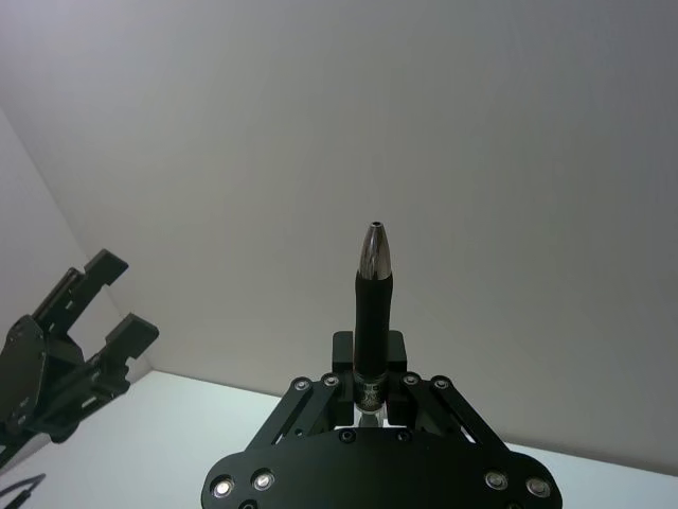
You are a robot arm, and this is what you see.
Camera-to-spot at pixel (649,494) range? [m] Answer: Roughly 0.292 m
Quick one: depth of the spot at pixel (466,490)? [m] Answer: Roughly 0.097 m
How far does the spot at pixel (139,302) lie from the point of view of this shot? [m] Answer: Roughly 0.787 m
